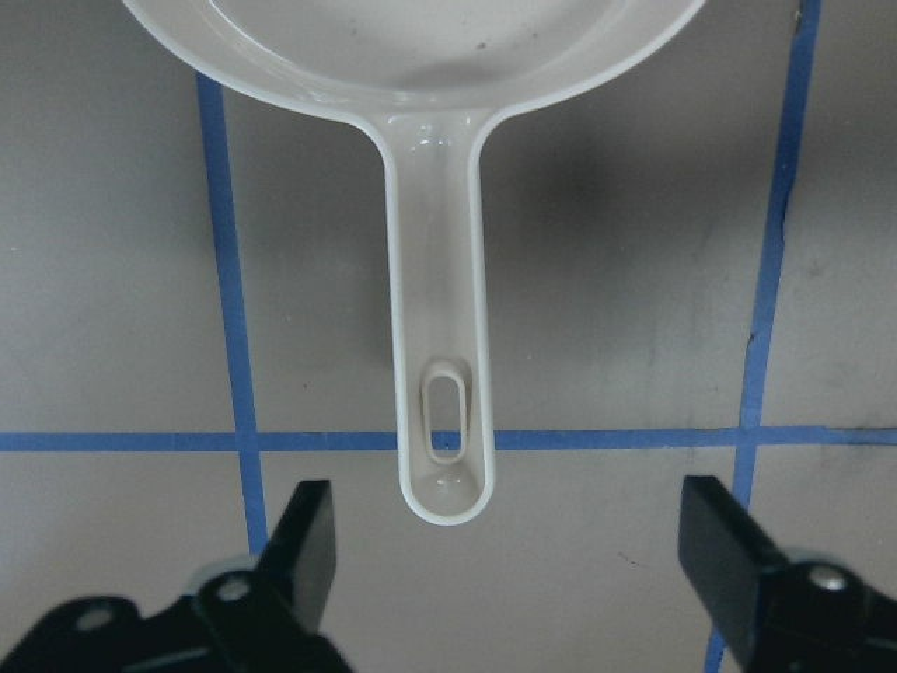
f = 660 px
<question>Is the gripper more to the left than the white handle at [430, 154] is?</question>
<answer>Nope.</answer>
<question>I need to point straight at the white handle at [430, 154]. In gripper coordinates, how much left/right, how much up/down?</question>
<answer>22 millimetres to the left / 84 millimetres up.</answer>
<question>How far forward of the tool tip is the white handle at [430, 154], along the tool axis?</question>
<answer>67 millimetres.</answer>
